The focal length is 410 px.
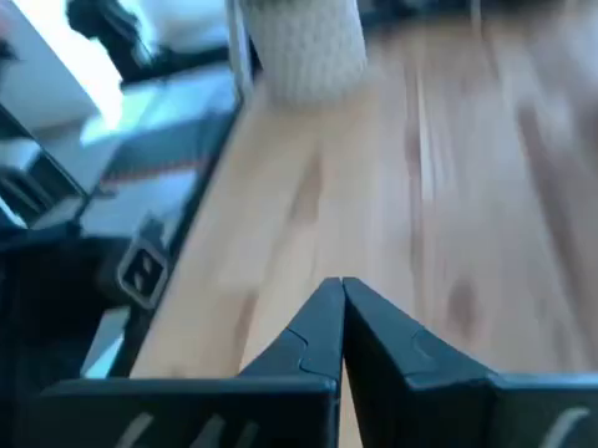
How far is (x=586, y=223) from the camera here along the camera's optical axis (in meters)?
0.263

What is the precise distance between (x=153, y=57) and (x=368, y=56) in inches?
14.96

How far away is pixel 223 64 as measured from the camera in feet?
1.967

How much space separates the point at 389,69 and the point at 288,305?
0.960ft

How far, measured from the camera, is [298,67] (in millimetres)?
461

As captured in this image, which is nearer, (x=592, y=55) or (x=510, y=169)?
(x=510, y=169)

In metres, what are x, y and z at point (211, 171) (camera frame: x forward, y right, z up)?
(0.436, -0.094, 0.057)

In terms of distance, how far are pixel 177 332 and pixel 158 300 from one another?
44mm

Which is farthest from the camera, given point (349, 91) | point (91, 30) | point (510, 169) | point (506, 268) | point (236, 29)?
point (91, 30)

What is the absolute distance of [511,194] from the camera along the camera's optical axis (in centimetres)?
29.5

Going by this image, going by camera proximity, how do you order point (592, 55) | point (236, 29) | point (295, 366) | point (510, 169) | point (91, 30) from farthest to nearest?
point (91, 30) → point (236, 29) → point (592, 55) → point (510, 169) → point (295, 366)

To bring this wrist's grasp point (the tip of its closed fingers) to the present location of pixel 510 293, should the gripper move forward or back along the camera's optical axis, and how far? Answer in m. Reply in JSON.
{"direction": "forward", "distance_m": 0.143}

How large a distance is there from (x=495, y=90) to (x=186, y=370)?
14.09 inches

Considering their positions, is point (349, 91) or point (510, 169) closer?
point (510, 169)

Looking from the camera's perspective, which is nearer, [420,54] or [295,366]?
[295,366]

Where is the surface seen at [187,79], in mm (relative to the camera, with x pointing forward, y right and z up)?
(606, -167, 217)

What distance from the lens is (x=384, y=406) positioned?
2.64 inches

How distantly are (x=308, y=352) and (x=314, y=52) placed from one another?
1.445ft

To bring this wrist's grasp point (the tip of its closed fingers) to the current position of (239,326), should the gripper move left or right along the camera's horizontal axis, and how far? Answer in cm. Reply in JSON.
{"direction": "left", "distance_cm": 5.6}

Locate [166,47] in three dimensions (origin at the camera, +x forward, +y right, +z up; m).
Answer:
(0.674, -0.221, 0.294)

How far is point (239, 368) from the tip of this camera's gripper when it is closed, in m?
0.199

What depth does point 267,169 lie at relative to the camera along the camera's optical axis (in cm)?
40.5

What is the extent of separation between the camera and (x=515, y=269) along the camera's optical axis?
0.260 meters

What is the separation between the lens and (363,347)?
7.9cm

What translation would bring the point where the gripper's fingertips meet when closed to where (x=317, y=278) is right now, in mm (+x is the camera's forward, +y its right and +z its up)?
(198, 2, -22)

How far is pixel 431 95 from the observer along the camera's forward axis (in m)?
0.393

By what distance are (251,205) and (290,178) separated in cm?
4.6
